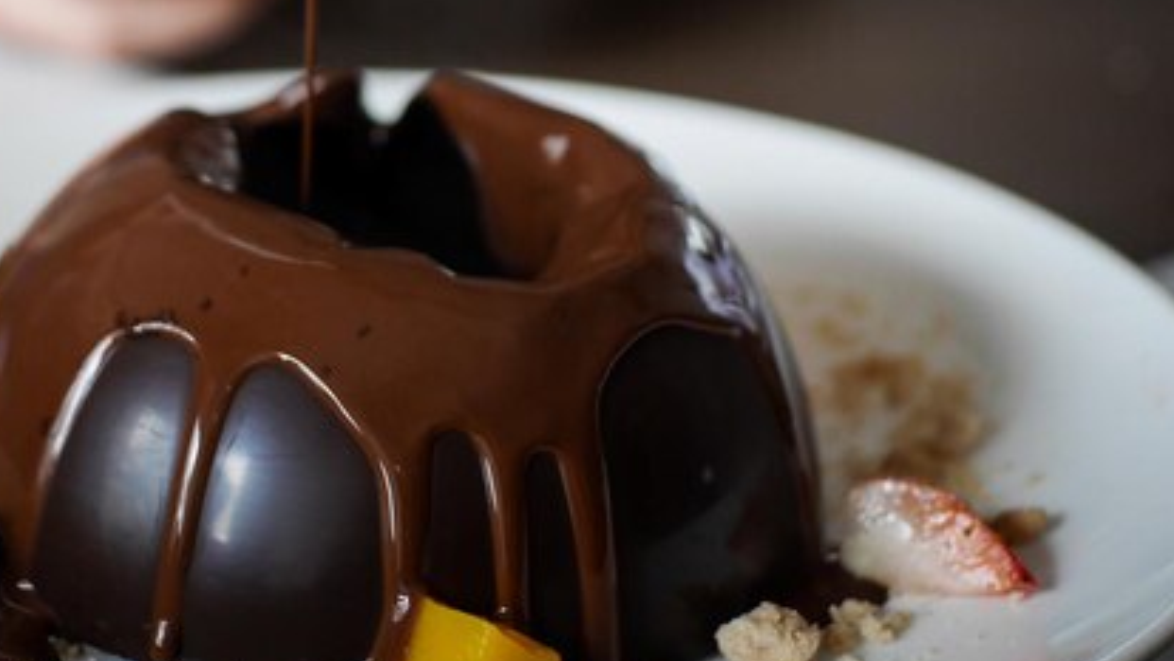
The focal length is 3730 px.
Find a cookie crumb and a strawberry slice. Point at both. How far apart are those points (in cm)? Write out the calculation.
Cookie crumb: at (769, 642), depth ≈ 44.9 cm
Strawberry slice: at (925, 543), depth ≈ 46.8 cm
Gap in the image plane ≈ 2.3 cm
Depth gap = 46.8 − 44.9 = 1.9 cm
Total distance = √(gap in the image plane² + depth gap²) = √(2.3² + 1.9²) = 3.0 cm
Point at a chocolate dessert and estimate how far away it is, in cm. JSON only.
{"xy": [375, 398], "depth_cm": 44.7}
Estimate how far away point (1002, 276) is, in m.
0.545
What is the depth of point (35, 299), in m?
0.483
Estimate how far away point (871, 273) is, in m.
0.557
